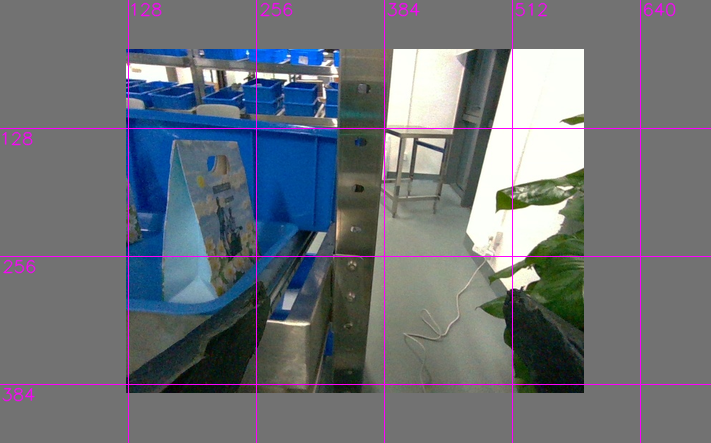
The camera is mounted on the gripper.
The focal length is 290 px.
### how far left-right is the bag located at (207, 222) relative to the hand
15.1 centimetres left

